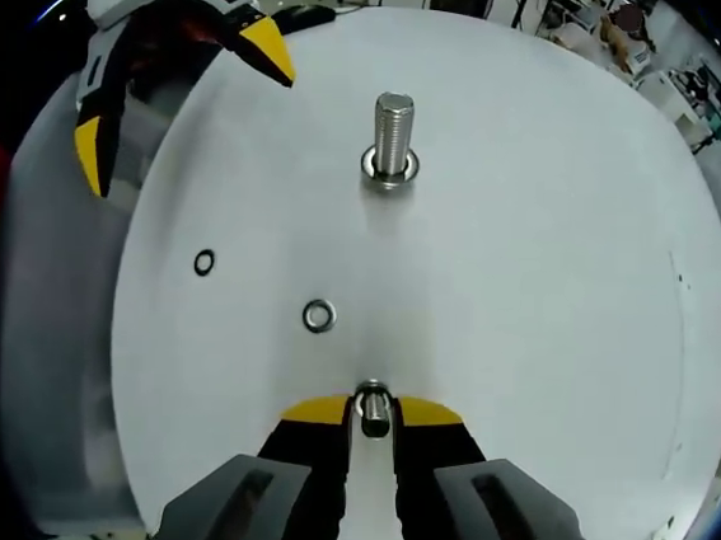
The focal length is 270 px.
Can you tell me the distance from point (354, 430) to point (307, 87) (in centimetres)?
28.1

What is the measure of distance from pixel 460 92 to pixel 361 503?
1.103ft

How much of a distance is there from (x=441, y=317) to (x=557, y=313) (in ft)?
0.279

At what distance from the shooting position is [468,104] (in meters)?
0.199

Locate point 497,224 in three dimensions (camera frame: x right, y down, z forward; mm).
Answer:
(92, -31, 163)

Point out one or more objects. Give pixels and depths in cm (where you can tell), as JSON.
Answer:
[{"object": "silver ring", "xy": [391, 168]}, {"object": "small steel bolt", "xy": [375, 409], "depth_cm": 12.3}]

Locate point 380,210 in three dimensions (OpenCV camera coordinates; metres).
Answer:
(0.013, -0.038, 0.168)

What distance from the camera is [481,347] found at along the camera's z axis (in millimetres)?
140

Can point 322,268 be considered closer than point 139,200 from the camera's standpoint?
Yes

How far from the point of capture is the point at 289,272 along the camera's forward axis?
0.158 m

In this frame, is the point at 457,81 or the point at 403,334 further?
the point at 457,81

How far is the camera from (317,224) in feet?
0.546

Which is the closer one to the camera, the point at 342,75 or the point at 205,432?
the point at 205,432

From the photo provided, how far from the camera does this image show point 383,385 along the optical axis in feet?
0.449

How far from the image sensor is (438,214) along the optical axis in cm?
16.6

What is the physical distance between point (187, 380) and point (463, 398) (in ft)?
0.566

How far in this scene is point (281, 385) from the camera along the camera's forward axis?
5.46 inches

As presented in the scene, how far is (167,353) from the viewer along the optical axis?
0.477 ft
